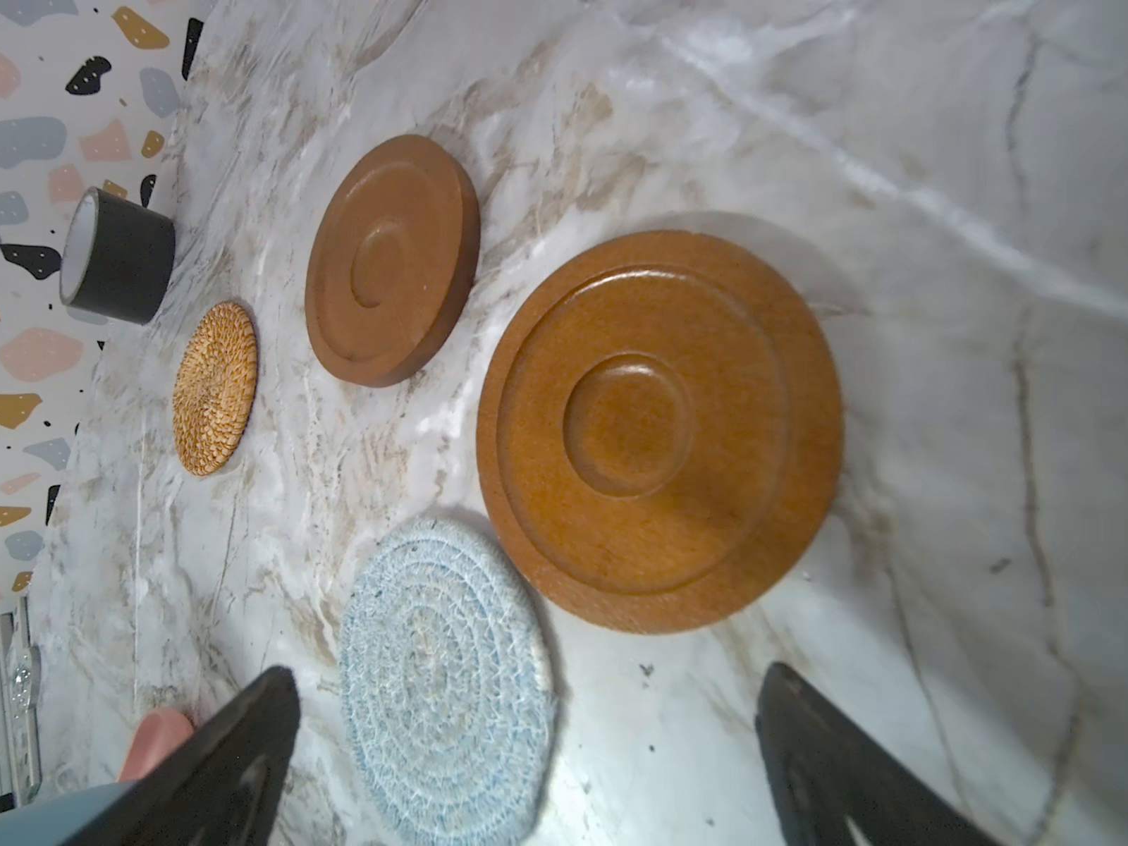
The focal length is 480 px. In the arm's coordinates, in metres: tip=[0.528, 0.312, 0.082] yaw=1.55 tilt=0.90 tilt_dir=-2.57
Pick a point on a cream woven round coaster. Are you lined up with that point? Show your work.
Cream woven round coaster: pixel (216, 380)
Where the gripper would land if lowered straight down: (633, 641)
Error right in the image ≈ -0.271 m
Error up in the image ≈ 0.123 m
Image right, in the arm's axes = (cos(yaw), sin(yaw)) = (cos(1.55), sin(1.55)) = (0.021, 1.000)
Image up, in the arm's axes = (-sin(yaw), cos(yaw)) = (-1.000, 0.021)
Move = error right × image right + error up × image up = -0.271 × (0.021, 1.000) + 0.123 × (-1.000, 0.021) = (-0.129, -0.268) m
New position = tip + move = (0.528, 0.312) + (-0.129, -0.268) = (0.399, 0.044) m
Length of the move = √((-0.129)² + (-0.268)²) = 0.297 m
Lined up (within 0.02 m)? 0.297 ≥ 0.02, so no
